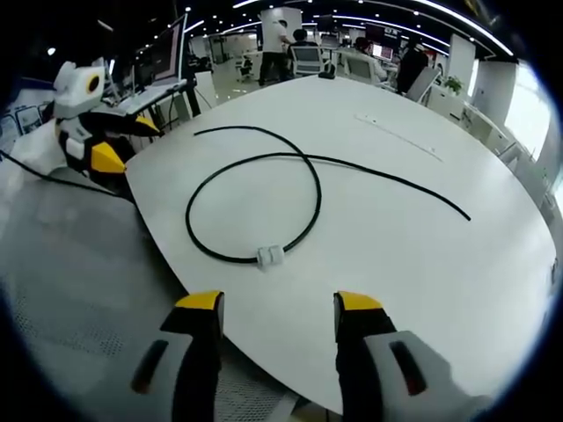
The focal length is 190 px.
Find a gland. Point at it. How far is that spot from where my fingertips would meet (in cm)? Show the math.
Where the fingertips would meet: at (287, 294), depth ≈ 12.5 cm
Gland: at (271, 254), depth ≈ 21.7 cm
Ahead = object depth − fingertip depth = 21.7 − 12.5 = 9.2 cm
Right of the fingertips ≈ -1.6 cm
Down from the fingertips ≈ -0.9 cm
Distance = √(ahead² + right² + down²) = √(9.2² + (-1.6)² + (-0.9)²) = 9.4 cm
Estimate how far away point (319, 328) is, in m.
0.168
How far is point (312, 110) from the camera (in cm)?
49.8
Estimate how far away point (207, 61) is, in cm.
362.7
